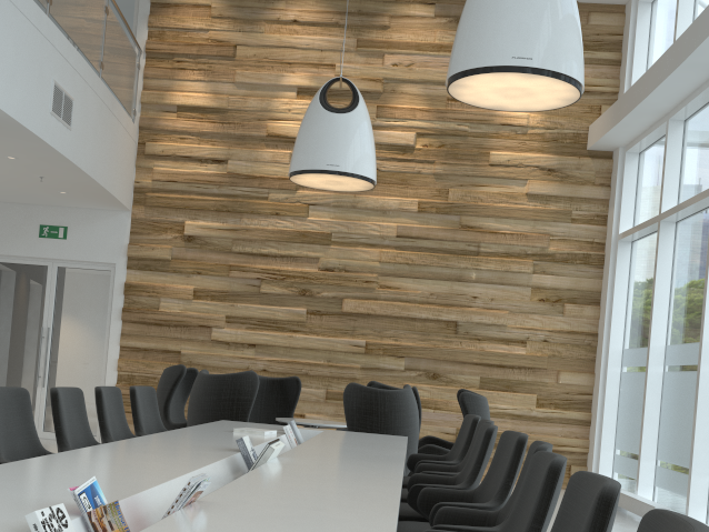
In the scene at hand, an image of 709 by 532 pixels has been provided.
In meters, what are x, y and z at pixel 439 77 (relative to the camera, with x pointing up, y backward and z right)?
(2.40, -12.91, 1.09)

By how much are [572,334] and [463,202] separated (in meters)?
2.17

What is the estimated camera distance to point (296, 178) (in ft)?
32.5

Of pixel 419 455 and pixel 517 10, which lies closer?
pixel 517 10

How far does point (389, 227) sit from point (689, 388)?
458 centimetres

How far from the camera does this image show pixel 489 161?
12716mm

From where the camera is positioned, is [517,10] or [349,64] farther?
[349,64]

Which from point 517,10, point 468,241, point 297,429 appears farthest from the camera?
point 468,241

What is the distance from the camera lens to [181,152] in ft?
43.0

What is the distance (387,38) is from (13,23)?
5760 mm

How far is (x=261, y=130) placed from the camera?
13.1m

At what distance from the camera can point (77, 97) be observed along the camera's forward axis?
1018 cm

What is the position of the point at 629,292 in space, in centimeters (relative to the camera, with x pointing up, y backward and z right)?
(-33, -1199, 334)

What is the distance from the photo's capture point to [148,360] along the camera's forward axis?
12872 mm

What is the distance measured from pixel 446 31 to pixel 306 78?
6.19 ft

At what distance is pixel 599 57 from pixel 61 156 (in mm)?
6785

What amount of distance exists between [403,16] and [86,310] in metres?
5.67

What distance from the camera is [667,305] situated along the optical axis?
10.5 meters

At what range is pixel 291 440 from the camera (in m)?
6.79

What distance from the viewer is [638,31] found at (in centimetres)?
1243

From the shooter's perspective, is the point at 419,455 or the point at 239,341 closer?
the point at 419,455

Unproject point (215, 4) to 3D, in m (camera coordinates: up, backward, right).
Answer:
(3.39, -13.31, -1.82)

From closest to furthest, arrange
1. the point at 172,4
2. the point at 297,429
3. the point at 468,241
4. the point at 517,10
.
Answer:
the point at 517,10 → the point at 297,429 → the point at 468,241 → the point at 172,4
